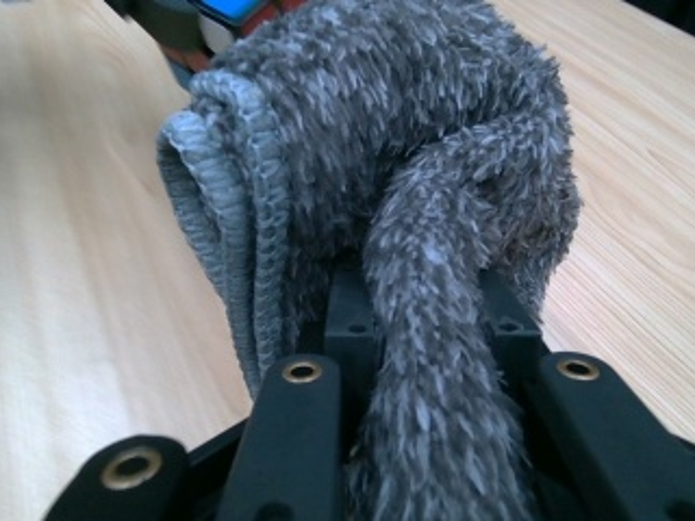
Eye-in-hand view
1. Of the two, point (20, 187) and the fluffy grey cloth near (389, 163), which one is farther back?
point (20, 187)
2. Of the two, point (224, 213) and point (48, 46), which one is farther back?
point (48, 46)
3. Of the two, point (439, 148) and point (11, 500), which one is farther back?
point (11, 500)
